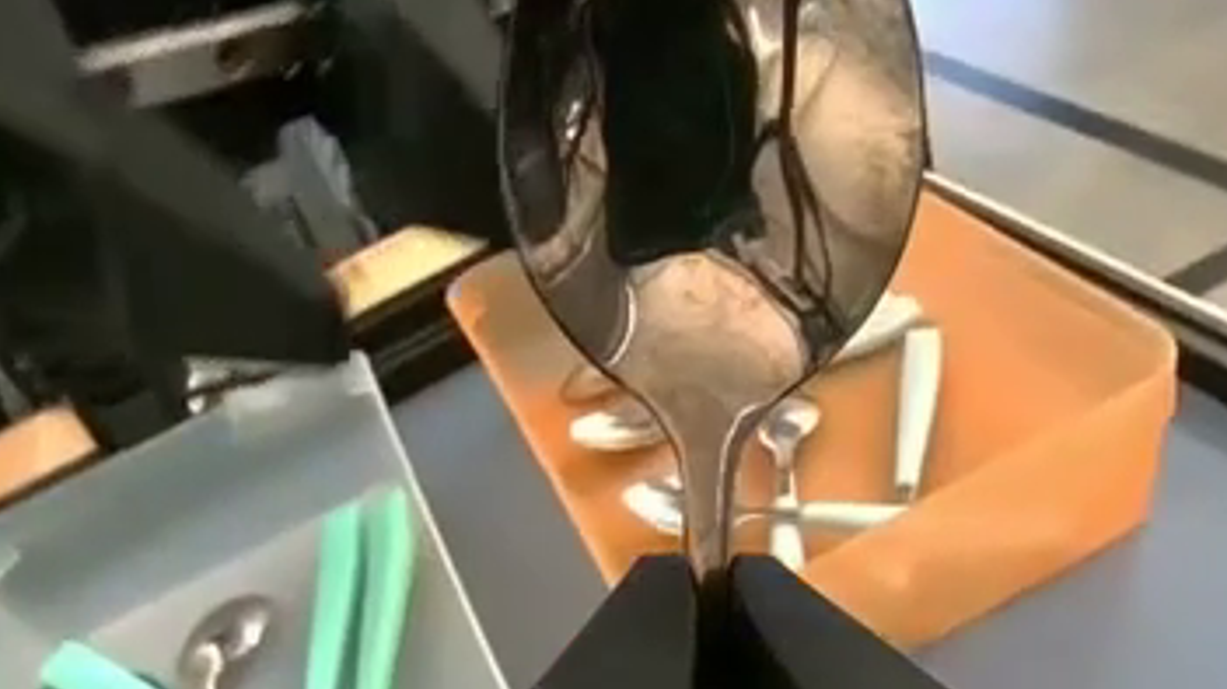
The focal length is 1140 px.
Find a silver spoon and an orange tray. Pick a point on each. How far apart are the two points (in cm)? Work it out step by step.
Silver spoon: at (711, 96), depth ≈ 10.2 cm
Orange tray: at (1036, 459), depth ≈ 32.9 cm
Offset in the image plane ≈ 11.8 cm
Depth offset = 32.9 − 10.2 = 22.7 cm
Distance = √(offset in the image plane² + depth offset²) = √(11.8² + 22.7²) = 25.6 cm
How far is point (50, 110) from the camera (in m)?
0.137
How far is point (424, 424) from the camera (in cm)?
56.4
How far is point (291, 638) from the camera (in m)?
0.459
